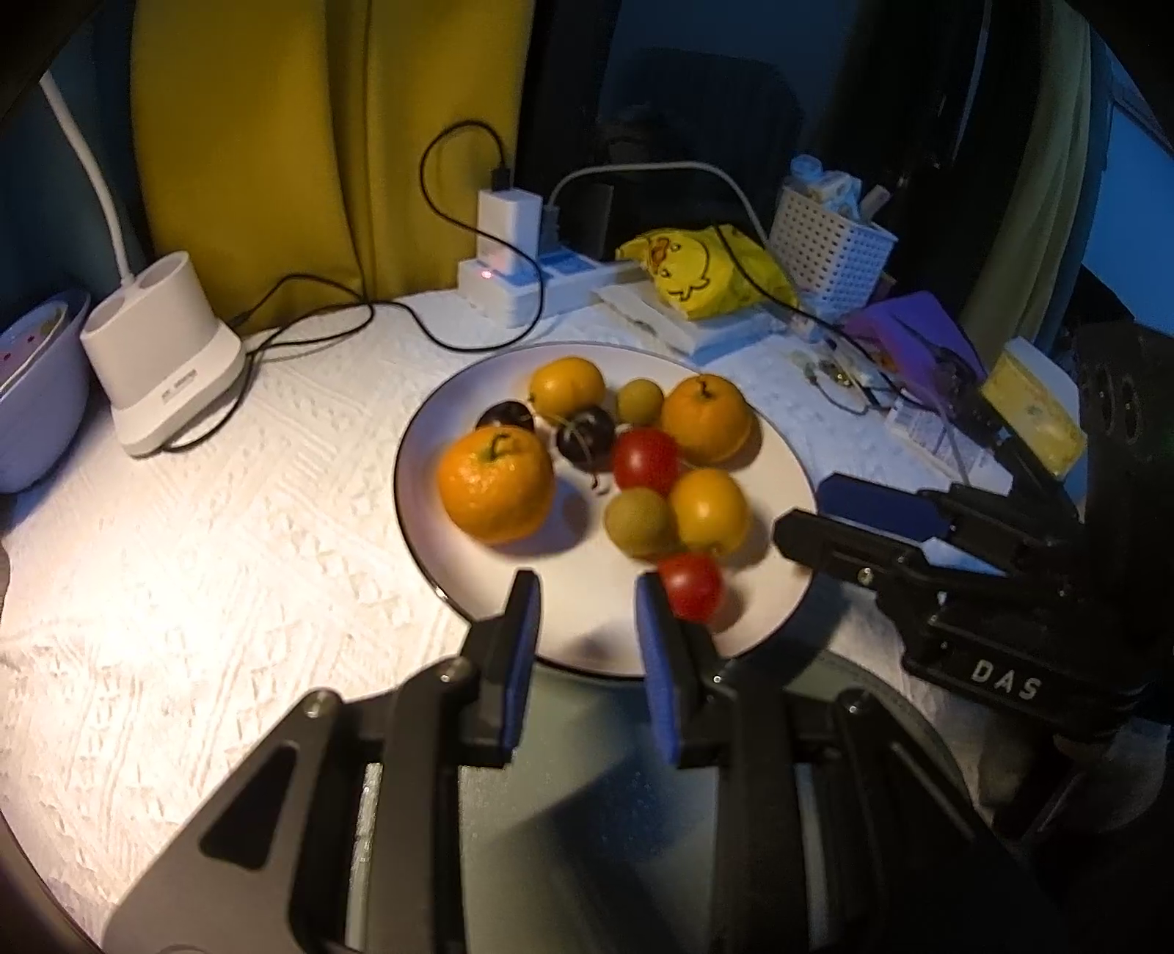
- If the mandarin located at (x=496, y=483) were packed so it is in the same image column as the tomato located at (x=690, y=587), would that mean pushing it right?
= yes
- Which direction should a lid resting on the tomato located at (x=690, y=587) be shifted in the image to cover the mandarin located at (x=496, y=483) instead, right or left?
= left
